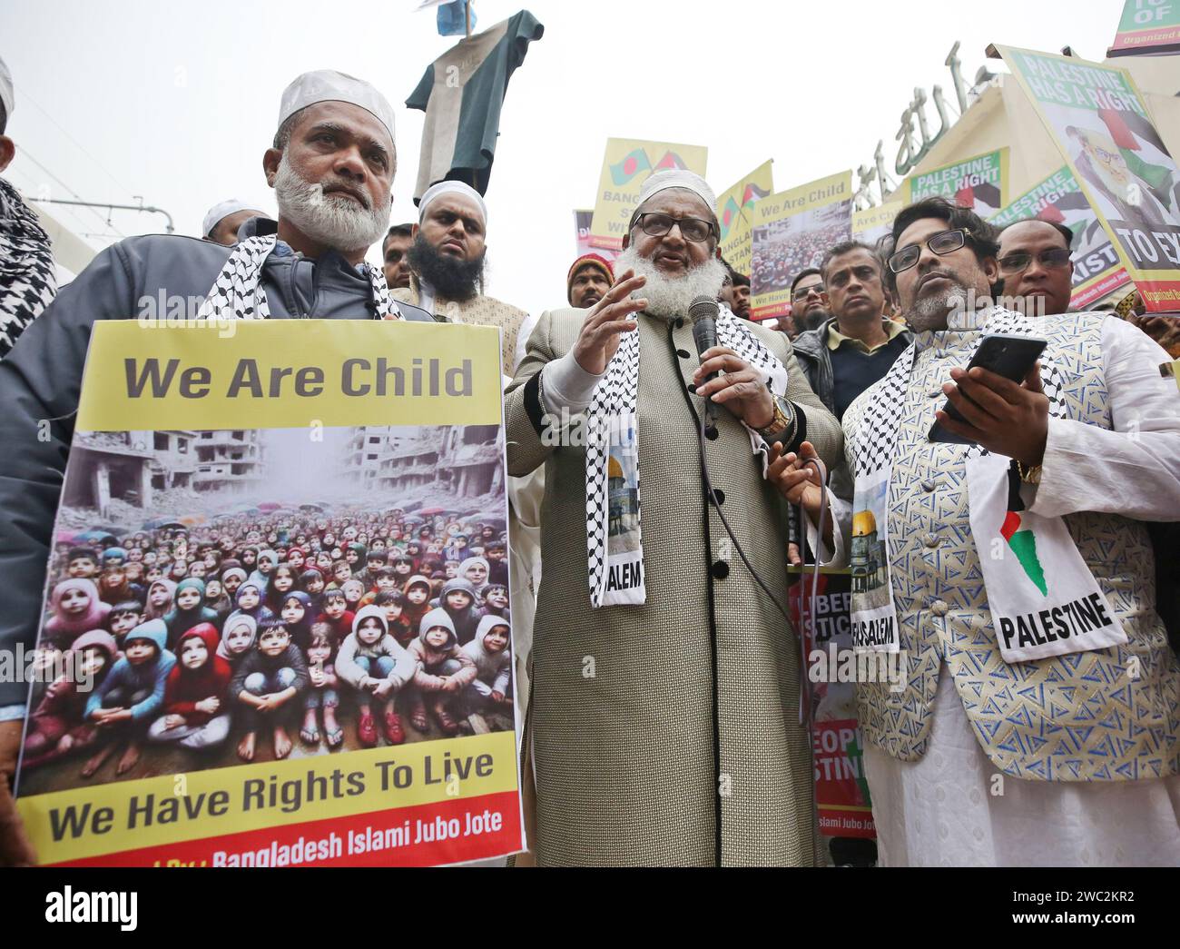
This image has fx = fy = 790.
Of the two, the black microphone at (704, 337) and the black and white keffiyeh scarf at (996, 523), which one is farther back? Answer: The black microphone.
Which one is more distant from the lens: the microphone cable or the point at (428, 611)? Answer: The microphone cable.
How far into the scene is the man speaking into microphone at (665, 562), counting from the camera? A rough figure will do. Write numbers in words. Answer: One hundred forty centimetres.
